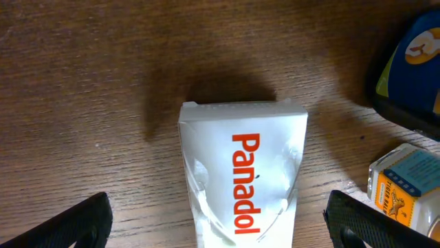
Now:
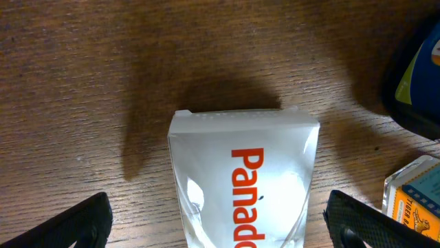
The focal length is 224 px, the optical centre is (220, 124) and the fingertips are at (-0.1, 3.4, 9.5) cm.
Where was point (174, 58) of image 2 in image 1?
[182, 56]
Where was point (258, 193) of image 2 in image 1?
[255, 172]
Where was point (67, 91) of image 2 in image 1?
[88, 85]
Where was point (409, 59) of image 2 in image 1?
[387, 58]
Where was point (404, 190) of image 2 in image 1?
[385, 174]
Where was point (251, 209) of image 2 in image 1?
[249, 186]
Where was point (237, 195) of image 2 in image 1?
[237, 174]
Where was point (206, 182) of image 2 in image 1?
[210, 162]
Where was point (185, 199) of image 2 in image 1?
[193, 177]
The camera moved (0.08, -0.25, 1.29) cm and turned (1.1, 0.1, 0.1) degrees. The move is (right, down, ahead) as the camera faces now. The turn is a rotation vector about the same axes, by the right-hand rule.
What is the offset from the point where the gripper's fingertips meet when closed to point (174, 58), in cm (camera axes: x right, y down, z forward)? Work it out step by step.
Same point in image 1: (182, 56)
Lens distortion: small
Without the rotation = (182, 56) rotated by (-1.1, -0.1, -0.1) degrees = (182, 61)
Parallax in x = 182 - 174 = 8 px, too small to triangulate
Depth ≈ 8.9 cm
Right of the camera = (x - centre x) * depth / focal length = (174 - 220) * 8.9 / 224 = -1.8 cm
Down from the camera = (y - centre y) * depth / focal length = (58 - 124) * 8.9 / 224 = -2.6 cm
From the fingertips = (right, down, depth) - fingertips = (-1.8, -2.6, 8.9) - (-0.1, 3.4, 9.5) = (-1.7, -6.0, -0.6) cm
Between the fingers? no
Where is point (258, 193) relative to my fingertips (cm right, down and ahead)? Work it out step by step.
Same point in image 1: (255, 172)
Lens distortion: small
Without the rotation = (255, 172) rotated by (-1.1, -0.1, -0.1) degrees = (255, 176)
Parallax in y = 176 - 193 = -17 px
Pixels from centre = 176 - 124 = 52 px
Depth = (focal length * move down - pixels from centre * move ahead) / parallax = (224 * (-0.25) - 52 * 1.29) / (-17) = (-56 - 67.08) / (-17) = -123.08 / (-17) = 7.2 cm
Right of the camera = (x - centre x) * depth / focal length = (258 - 220) * 7.2 / 224 = 1.2 cm
Down from the camera = (y - centre y) * depth / focal length = (193 - 124) * 7.2 / 224 = 2.2 cm
From the fingertips = (right, down, depth) - fingertips = (1.2, 2.2, 7.2) - (-0.1, 3.4, 9.5) = (1.3, -1.2, -2.3) cm
Between the fingers? no
